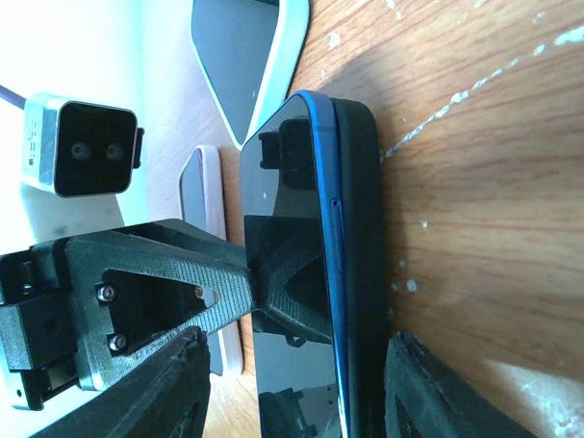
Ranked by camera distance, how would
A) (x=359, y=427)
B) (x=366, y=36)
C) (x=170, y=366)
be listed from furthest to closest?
(x=366, y=36)
(x=359, y=427)
(x=170, y=366)

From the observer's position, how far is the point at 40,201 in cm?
17.7

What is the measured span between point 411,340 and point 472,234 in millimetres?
27

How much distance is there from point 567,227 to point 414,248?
0.038m

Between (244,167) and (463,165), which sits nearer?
(463,165)

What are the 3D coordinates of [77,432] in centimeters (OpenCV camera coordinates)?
(-2.9, 2.9, 5.1)

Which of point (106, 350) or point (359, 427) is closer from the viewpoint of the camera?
point (359, 427)

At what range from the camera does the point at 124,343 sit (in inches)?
6.12

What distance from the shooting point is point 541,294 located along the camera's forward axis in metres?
0.071

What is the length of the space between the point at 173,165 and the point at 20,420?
543 millimetres

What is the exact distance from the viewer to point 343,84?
0.410 feet

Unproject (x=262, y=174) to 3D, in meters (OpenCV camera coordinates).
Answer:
(-0.011, -0.016, 0.135)

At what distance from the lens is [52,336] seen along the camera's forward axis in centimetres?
15.2

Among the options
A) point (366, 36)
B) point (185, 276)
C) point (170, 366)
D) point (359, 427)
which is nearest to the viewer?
point (170, 366)

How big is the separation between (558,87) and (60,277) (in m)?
0.171

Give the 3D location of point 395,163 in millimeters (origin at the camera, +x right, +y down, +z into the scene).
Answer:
(29, -16, 105)

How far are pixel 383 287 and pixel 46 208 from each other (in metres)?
0.164

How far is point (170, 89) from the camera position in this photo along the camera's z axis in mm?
406

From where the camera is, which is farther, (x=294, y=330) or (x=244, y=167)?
(x=244, y=167)

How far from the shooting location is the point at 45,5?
0.627m

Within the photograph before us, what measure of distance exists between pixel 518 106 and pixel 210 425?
31.9 cm

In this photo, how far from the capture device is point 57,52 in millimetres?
635

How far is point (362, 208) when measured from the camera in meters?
0.097
